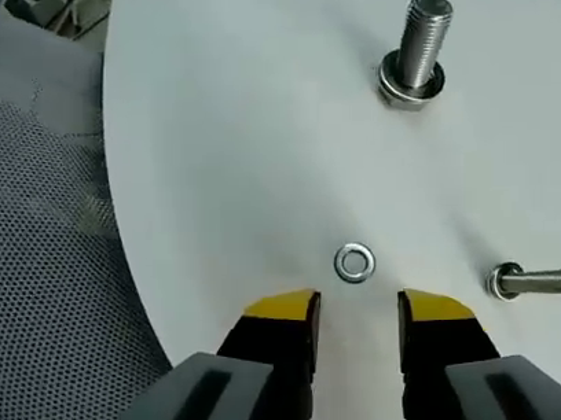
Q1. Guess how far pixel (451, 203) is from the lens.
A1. Maybe 13.0 centimetres.

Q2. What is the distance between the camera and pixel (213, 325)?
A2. Close to 14.5 centimetres.

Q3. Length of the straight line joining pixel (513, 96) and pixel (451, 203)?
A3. Best guess: 9.0 centimetres.

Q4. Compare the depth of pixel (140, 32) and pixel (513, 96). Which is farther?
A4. Probably pixel (140, 32).

